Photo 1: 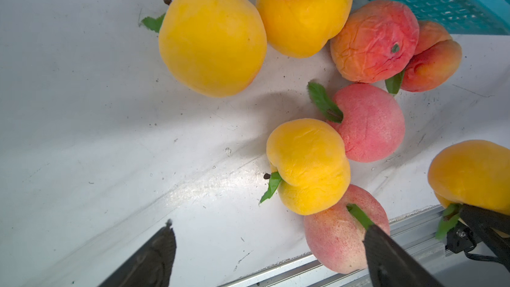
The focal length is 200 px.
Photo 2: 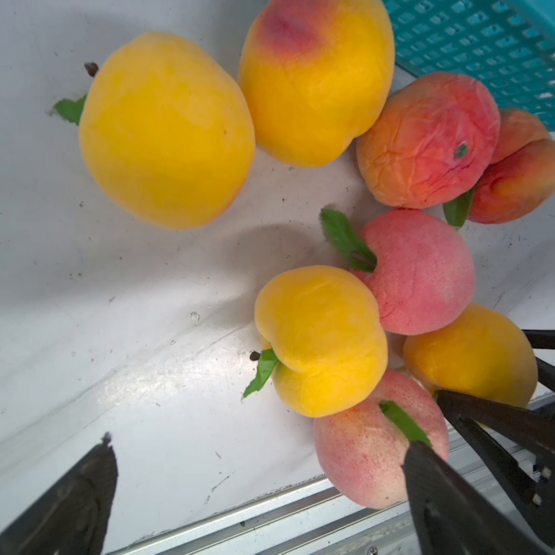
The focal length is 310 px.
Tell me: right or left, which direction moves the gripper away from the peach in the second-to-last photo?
left
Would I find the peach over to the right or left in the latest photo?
right
